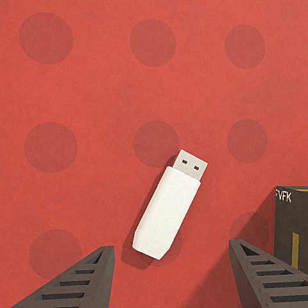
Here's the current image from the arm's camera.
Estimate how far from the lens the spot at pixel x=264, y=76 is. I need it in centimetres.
16.8cm

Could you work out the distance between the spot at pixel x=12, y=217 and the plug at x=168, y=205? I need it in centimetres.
6.4cm

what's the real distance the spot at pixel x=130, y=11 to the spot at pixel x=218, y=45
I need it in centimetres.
4.3cm

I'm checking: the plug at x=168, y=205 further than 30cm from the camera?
No

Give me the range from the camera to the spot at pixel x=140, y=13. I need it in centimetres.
15.5cm

